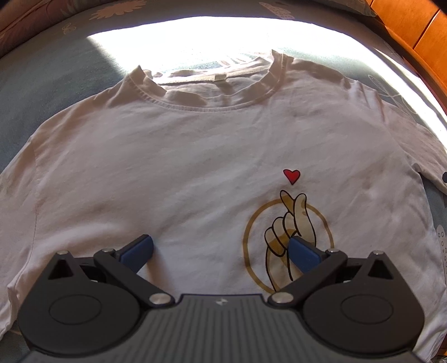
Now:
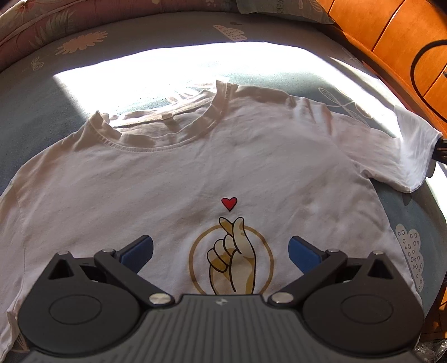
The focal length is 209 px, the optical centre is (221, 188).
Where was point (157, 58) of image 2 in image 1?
[204, 24]
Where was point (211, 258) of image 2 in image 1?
[269, 239]
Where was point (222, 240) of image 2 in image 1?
[282, 218]
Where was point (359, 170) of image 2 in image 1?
[411, 163]
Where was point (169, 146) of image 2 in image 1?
[223, 108]
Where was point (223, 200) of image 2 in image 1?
[285, 171]
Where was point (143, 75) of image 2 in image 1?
[189, 38]
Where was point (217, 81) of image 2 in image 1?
[272, 50]
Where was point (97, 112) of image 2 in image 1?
[139, 67]
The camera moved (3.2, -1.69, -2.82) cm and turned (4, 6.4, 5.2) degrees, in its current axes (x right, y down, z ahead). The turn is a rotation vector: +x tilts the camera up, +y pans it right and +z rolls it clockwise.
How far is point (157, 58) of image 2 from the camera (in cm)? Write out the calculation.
Match in image 1: (204, 24)
Lens distortion: too large to triangulate
Depth ≈ 31.6 cm
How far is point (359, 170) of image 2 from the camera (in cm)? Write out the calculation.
Match in image 1: (411, 163)
Lens distortion: too large to triangulate
Depth ≈ 25.2 cm
